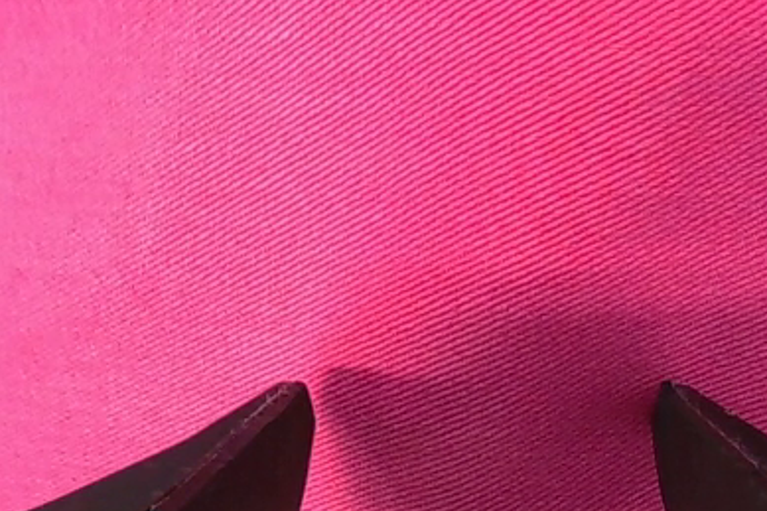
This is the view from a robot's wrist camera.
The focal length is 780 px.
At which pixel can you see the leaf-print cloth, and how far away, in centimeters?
Not found.
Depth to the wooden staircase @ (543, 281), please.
No wooden staircase in view.
